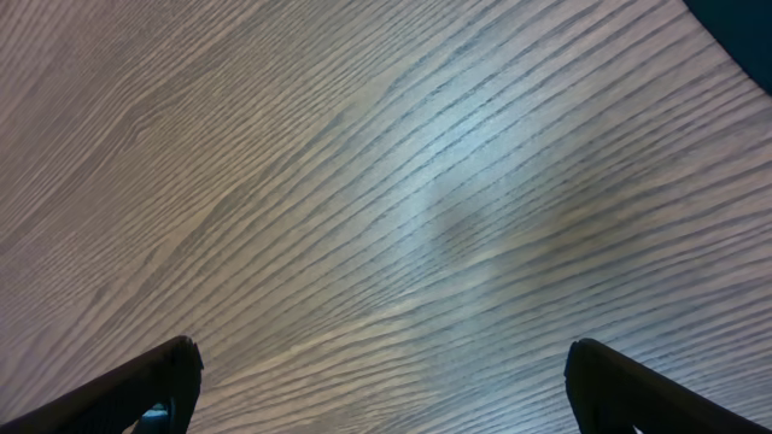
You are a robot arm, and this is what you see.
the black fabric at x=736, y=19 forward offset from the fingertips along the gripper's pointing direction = 5.2 inches
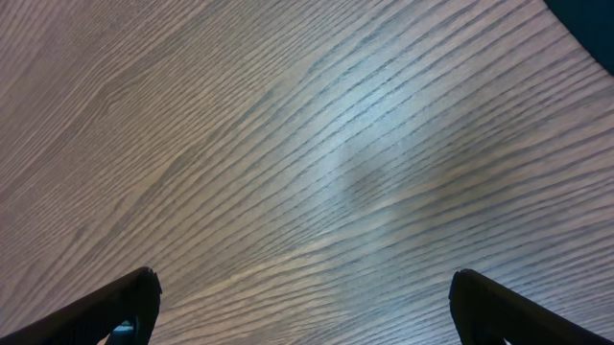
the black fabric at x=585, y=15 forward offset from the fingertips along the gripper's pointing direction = 5.2 inches
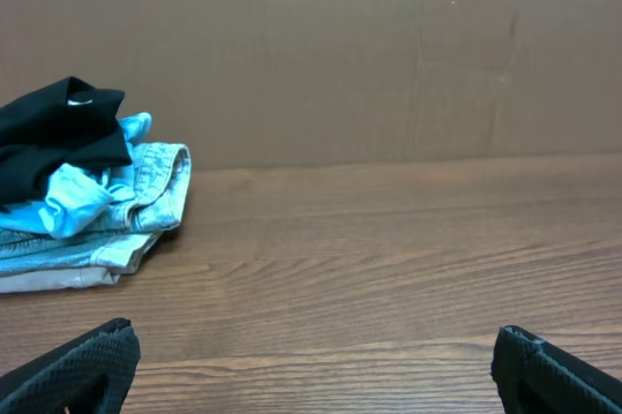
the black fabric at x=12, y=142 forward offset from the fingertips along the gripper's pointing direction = 10.8 inches
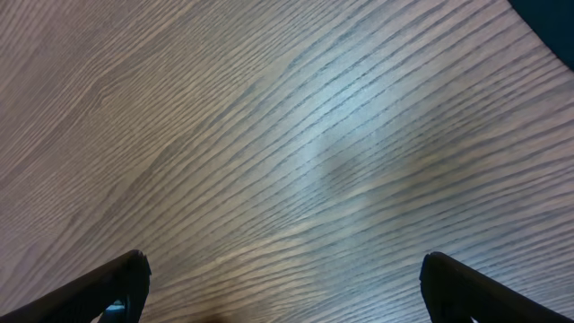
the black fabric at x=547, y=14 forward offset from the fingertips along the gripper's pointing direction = 5.2 inches
